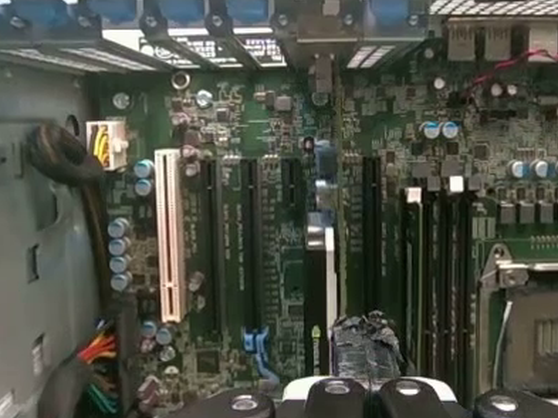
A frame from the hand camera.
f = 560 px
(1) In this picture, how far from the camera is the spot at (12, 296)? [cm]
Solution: 22.5 centimeters
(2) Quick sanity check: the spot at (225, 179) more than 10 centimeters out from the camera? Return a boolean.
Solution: True
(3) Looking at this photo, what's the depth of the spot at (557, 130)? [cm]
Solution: 27.6 centimeters
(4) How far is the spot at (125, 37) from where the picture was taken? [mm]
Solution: 186 millimeters
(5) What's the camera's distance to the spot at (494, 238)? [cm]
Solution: 28.6 centimeters
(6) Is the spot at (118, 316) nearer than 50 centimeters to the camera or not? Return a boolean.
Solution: True
